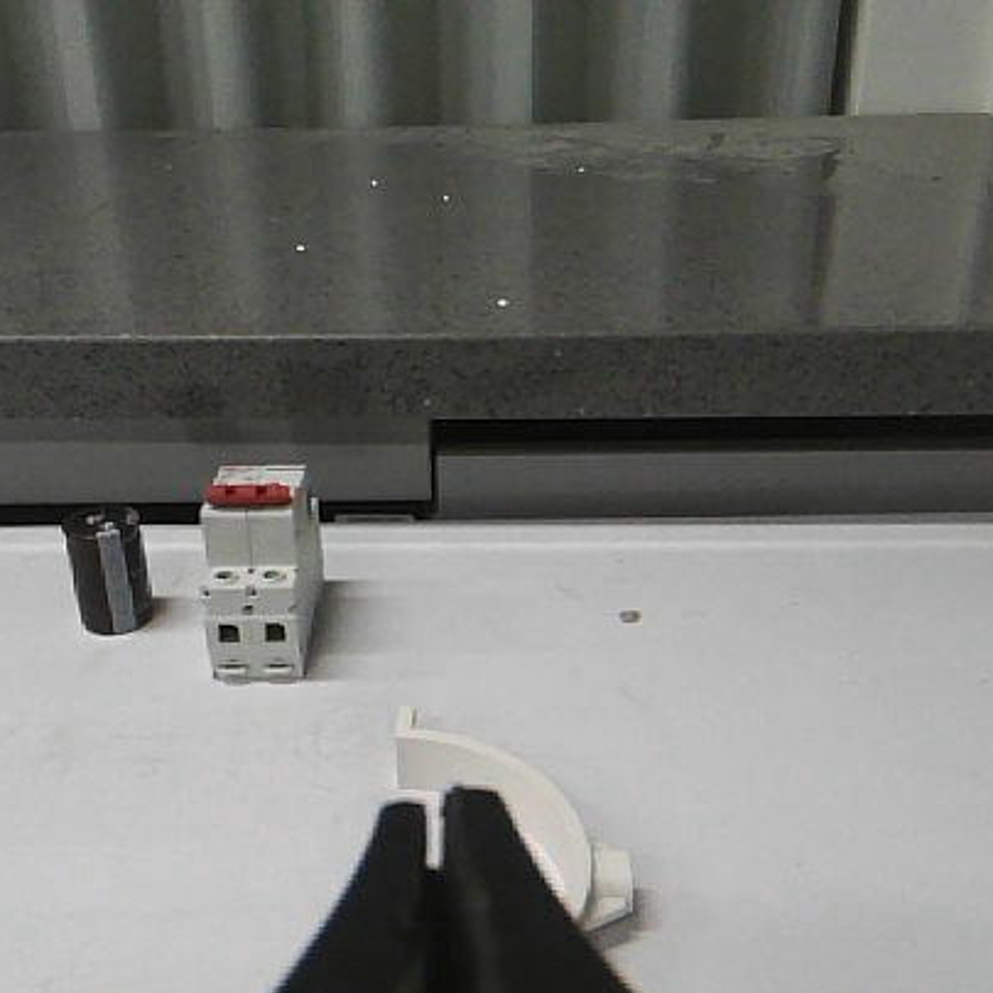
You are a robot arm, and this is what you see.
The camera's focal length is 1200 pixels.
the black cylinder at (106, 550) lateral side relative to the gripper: Left.
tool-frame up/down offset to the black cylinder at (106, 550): Down 9.3 cm.
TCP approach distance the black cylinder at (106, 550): 35.0 cm.
